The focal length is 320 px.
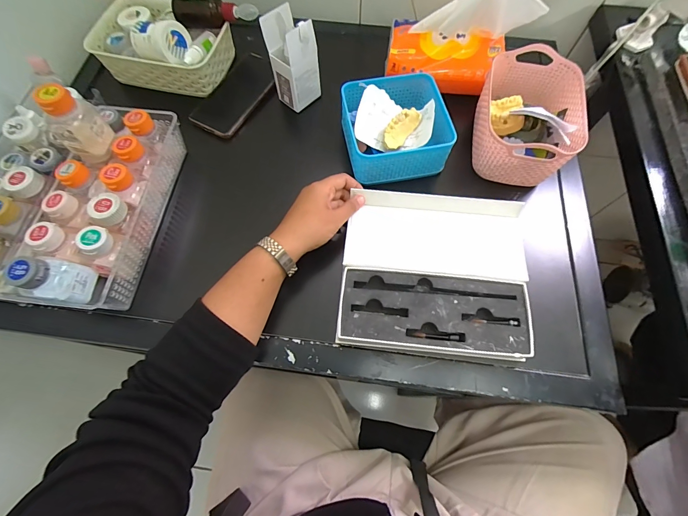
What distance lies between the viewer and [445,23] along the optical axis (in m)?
0.44

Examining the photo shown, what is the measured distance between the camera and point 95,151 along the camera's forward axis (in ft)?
1.21

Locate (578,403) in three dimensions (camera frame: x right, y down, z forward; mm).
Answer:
(250, 155, 344)

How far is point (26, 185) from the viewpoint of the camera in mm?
372

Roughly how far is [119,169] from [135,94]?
0.26 m

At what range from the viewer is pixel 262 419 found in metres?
0.46

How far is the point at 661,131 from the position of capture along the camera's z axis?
422 mm

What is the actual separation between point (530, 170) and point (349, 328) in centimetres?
30.2

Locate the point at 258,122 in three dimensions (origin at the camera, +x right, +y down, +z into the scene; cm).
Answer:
(-14.2, -22.6, 53.7)

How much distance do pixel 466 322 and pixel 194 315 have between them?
29.2cm

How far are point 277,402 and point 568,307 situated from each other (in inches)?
16.04

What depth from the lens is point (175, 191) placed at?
45.5cm

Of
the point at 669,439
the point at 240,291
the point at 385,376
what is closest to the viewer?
the point at 240,291

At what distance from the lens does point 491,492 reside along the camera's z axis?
0.43 metres

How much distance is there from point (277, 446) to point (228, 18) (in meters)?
0.62

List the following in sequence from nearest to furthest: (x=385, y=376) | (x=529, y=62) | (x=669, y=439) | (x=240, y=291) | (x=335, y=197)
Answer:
(x=240, y=291), (x=385, y=376), (x=335, y=197), (x=529, y=62), (x=669, y=439)

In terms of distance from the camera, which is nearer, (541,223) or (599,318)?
(599,318)

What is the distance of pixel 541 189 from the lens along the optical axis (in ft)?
1.50

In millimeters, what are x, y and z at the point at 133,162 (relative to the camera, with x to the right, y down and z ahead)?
(-254, -115, 391)

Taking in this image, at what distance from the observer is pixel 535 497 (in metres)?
0.41

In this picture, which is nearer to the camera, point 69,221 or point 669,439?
point 69,221

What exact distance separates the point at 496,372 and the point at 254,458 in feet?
1.06

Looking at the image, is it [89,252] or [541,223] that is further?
[541,223]
